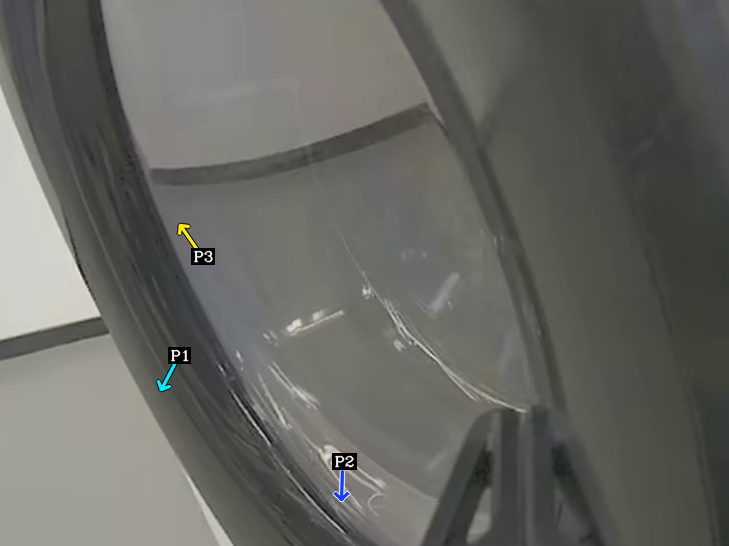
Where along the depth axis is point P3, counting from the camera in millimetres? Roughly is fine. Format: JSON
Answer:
{"answer_mm": 440}
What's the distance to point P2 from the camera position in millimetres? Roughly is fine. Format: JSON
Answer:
{"answer_mm": 414}
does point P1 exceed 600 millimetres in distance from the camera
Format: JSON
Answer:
{"answer": false}
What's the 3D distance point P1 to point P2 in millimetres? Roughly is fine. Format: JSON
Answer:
{"answer_mm": 125}
